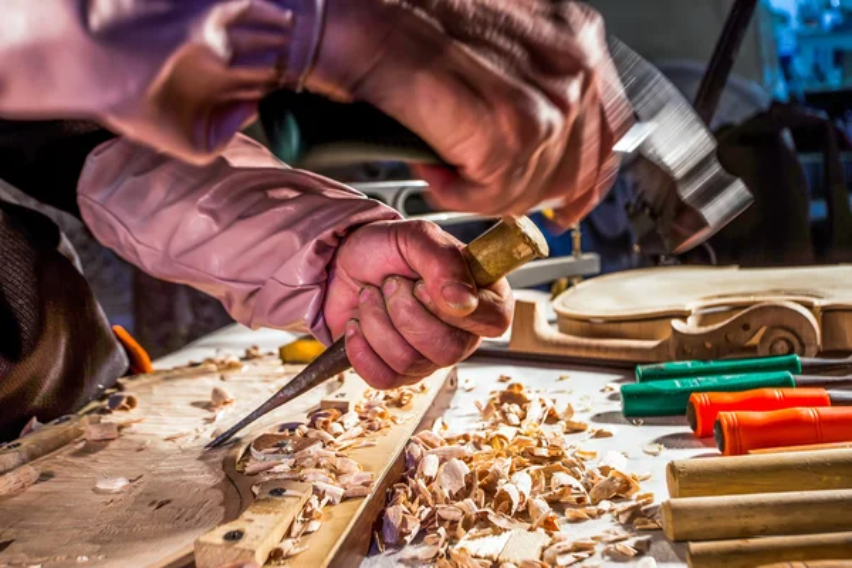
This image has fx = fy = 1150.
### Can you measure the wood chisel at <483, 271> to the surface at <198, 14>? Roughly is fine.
27cm

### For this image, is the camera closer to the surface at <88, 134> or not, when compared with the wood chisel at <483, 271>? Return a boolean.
False

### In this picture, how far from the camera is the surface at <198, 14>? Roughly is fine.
40cm

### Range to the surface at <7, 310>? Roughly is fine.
78cm

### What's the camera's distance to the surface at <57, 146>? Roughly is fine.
80cm

